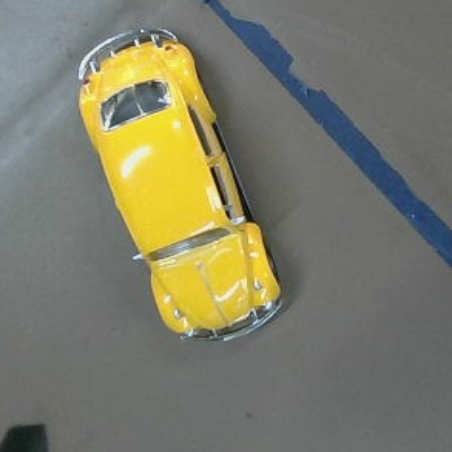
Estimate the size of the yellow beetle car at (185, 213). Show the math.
True span ≈ 13.1 cm
Opposite edges: (116, 35), (234, 337)
Span in pixels = √((234 − 116)² + (337 − 35)²) = 324 px
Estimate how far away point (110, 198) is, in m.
0.300
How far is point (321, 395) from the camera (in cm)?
30.3
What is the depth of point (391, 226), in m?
0.290
